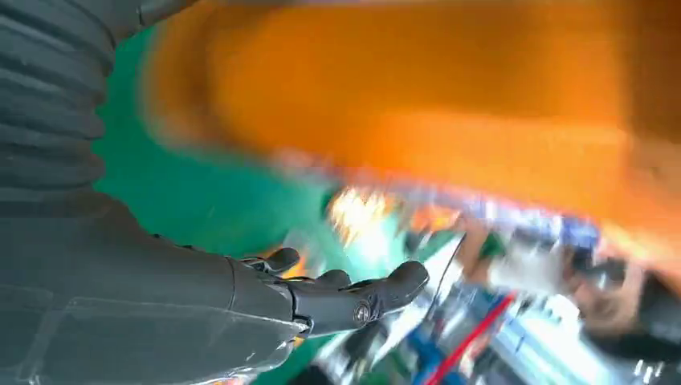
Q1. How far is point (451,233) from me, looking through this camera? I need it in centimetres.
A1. Roughly 85.7 cm.

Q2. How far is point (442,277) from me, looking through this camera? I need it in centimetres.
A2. Roughly 86.6 cm.

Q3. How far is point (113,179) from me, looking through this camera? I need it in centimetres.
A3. Roughly 25.2 cm.

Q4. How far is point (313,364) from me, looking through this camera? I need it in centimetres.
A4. Roughly 78.2 cm.

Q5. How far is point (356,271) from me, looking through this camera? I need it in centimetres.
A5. Roughly 63.9 cm.

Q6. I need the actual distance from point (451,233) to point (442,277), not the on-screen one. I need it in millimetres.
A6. Looks like 112 mm.

